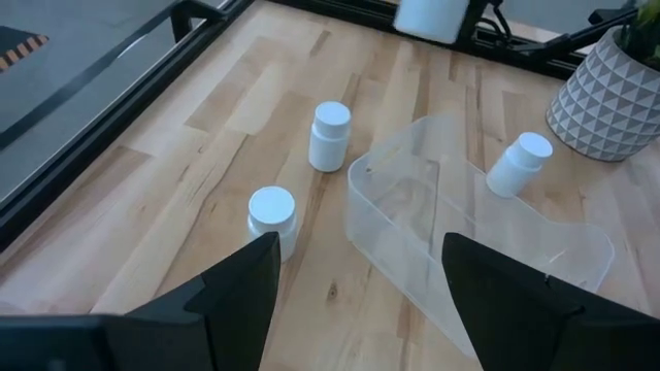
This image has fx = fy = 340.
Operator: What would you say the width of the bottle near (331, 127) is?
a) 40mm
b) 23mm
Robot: a)
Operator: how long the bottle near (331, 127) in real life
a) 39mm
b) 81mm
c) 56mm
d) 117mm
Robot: b)
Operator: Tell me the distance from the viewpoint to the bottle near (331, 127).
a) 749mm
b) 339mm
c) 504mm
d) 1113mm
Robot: b)
